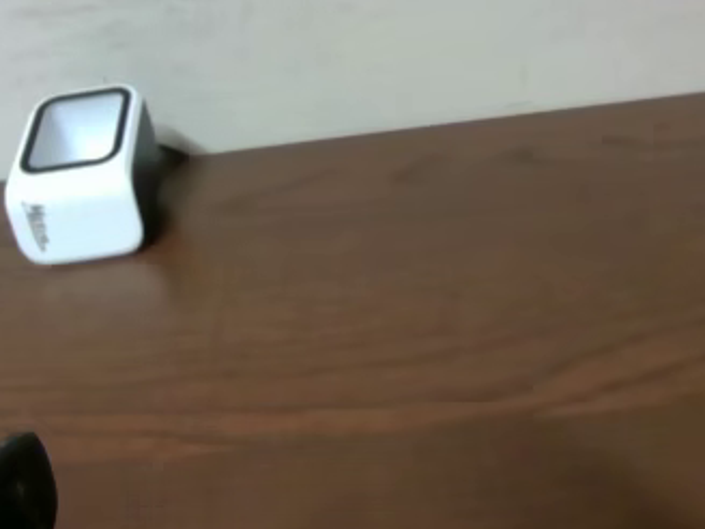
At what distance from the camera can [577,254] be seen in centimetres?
41.9

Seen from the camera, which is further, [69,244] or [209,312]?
[69,244]

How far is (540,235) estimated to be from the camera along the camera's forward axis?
441mm

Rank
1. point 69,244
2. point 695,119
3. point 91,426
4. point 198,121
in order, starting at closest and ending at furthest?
1. point 91,426
2. point 69,244
3. point 695,119
4. point 198,121

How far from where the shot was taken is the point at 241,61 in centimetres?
58.1

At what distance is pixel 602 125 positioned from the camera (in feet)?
1.837

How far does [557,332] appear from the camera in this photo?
36.4 centimetres

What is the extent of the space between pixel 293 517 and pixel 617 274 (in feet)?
0.745

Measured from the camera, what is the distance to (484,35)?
1.845 feet

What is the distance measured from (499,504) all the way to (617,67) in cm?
42.7

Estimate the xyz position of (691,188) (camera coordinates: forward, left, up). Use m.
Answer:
(0.459, -0.230, 0.052)

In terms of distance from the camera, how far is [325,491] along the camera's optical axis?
1.001 ft

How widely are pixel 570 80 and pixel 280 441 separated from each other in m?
0.410

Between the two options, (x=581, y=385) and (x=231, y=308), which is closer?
(x=581, y=385)

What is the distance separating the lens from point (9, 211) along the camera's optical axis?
1.568 ft

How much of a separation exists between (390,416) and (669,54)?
0.423 meters

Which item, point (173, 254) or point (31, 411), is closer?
point (31, 411)

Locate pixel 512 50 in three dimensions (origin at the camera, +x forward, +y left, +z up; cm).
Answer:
(56.9, -13.4, 17.9)

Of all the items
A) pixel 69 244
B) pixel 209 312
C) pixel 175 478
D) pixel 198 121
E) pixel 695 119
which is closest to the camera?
pixel 175 478

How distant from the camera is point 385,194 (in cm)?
52.1

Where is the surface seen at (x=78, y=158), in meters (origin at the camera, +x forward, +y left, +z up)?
(0.492, 0.190, 0.074)

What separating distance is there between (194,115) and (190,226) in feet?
0.431
